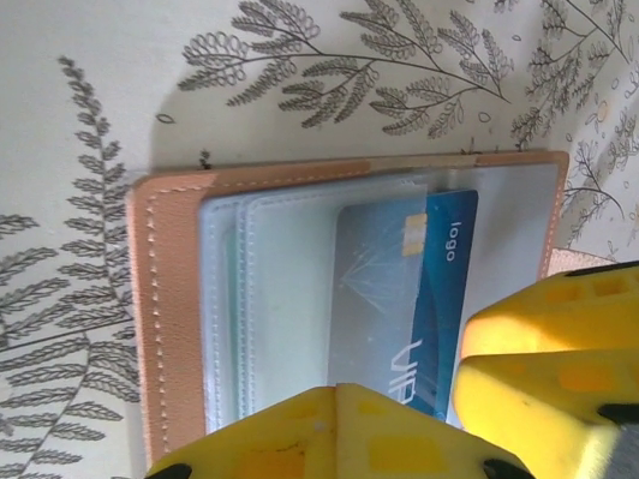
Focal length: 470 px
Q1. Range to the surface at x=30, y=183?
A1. The z-distance from the camera to the surface at x=30, y=183 is 77mm.

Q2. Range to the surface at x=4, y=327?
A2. The z-distance from the camera to the surface at x=4, y=327 is 80mm.

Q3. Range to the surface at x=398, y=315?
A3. The z-distance from the camera to the surface at x=398, y=315 is 129mm.

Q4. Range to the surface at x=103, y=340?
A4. The z-distance from the camera to the surface at x=103, y=340 is 92mm.

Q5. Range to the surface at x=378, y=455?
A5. The z-distance from the camera to the surface at x=378, y=455 is 72mm.

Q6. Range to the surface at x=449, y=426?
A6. The z-distance from the camera to the surface at x=449, y=426 is 73mm.

